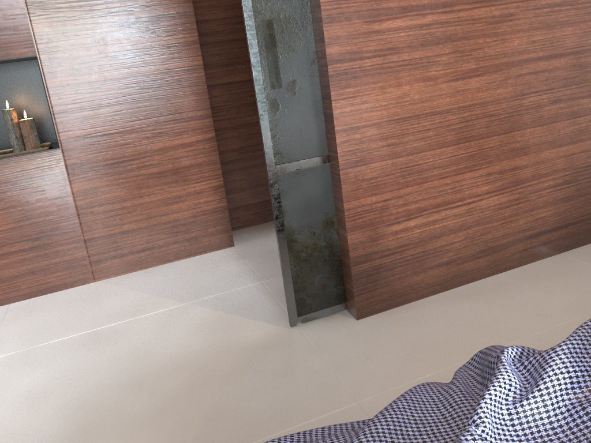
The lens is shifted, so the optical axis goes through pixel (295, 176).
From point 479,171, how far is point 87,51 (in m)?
2.10

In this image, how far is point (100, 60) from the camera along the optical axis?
9.08ft

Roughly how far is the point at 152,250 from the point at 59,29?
133 cm

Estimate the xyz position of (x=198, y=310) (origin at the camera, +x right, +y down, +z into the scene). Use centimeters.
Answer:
(-47, 65, 246)

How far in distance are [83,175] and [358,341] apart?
1775 millimetres

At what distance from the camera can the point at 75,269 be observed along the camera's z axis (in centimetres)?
292

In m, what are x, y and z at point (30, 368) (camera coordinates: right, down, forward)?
(-1.12, 0.81, 2.15)

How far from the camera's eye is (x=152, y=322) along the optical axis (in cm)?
241

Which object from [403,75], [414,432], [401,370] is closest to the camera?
[414,432]

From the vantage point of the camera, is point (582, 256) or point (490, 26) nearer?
point (490, 26)

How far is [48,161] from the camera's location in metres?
2.77

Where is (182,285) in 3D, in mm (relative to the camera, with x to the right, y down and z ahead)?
(-616, 593, 2767)

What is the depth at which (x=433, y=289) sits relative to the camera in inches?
90.3

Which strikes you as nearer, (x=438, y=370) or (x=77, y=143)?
(x=438, y=370)

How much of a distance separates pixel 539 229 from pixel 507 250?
205 millimetres

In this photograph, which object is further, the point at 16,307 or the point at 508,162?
the point at 16,307

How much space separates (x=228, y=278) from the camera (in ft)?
9.08

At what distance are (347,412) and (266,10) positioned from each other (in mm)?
1431

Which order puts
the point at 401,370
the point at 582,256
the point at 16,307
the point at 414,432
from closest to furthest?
the point at 414,432 → the point at 401,370 → the point at 582,256 → the point at 16,307

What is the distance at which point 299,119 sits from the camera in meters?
2.02

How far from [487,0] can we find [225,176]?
1.97 metres

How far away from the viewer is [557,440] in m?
0.80

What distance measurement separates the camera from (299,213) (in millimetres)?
2099
